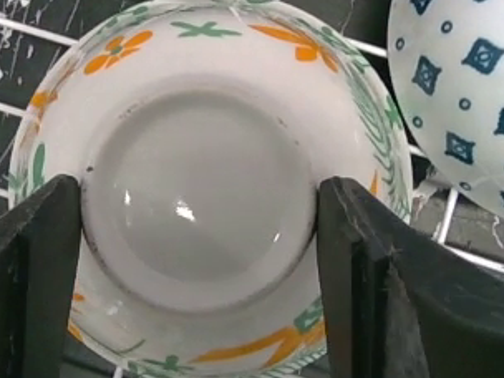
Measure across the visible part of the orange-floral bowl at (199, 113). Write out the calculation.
Real span ≈ 9.9 cm
Opposite edges: (99, 352), (308, 15)
Apparent span = √((308 − 99)² + (352 − 15)²) = 397 px
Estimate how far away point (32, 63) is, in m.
0.252
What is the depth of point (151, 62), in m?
0.153
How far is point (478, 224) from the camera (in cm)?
24.4
